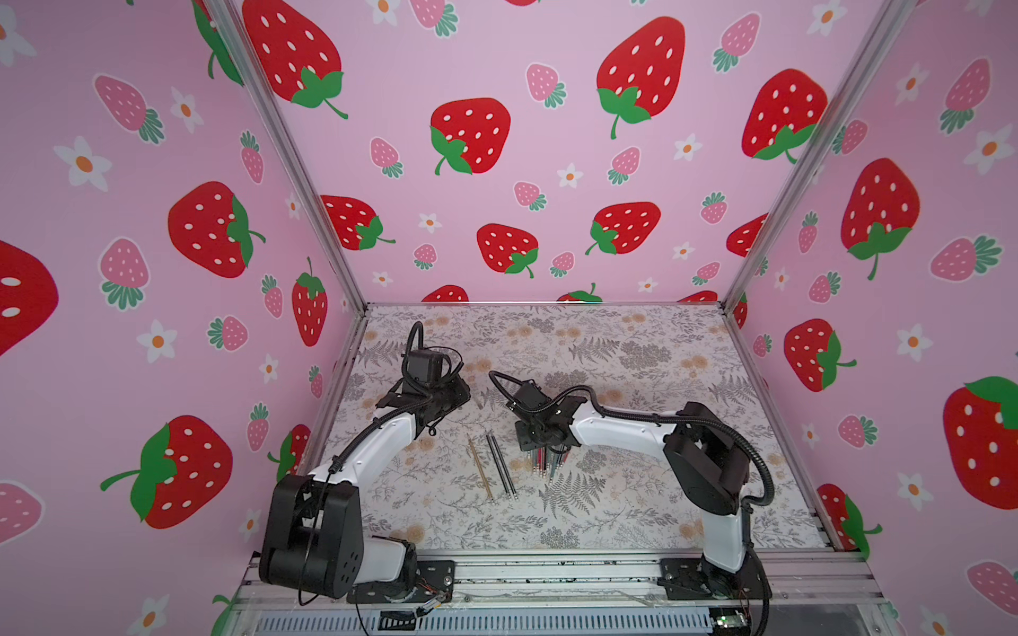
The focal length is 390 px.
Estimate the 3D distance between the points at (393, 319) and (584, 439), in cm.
79.0
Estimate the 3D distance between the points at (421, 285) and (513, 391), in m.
0.463
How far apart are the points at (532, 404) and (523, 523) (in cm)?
29.3
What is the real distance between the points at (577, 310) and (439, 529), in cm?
73.2
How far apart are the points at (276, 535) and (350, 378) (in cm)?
67.8
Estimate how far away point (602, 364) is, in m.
1.096
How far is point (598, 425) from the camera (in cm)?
61.2
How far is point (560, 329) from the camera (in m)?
1.180
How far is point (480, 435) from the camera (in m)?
0.958
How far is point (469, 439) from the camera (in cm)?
95.1
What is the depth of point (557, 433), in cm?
66.4
